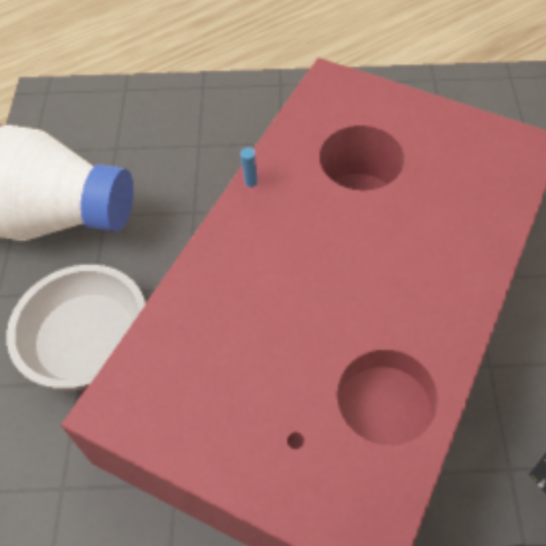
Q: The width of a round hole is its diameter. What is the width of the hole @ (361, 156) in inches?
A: ~1.5 in
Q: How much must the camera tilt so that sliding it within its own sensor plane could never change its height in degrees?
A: ~32 degrees
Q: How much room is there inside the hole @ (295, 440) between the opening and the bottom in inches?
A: ~0.3 in
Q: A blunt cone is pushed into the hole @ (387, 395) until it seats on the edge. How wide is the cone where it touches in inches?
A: ~1.5 in
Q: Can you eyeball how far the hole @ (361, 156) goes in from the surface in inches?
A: ~1.4 in
